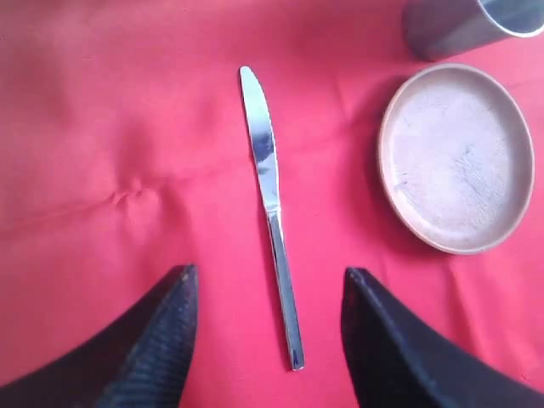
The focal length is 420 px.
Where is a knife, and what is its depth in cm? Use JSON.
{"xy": [270, 195], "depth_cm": 29.0}
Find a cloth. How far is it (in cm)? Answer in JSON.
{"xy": [103, 127], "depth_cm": 25.9}
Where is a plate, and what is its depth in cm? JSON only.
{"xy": [455, 156], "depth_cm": 34.0}
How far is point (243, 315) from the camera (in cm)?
27.7
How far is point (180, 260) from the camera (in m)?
0.27
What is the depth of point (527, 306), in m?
0.36
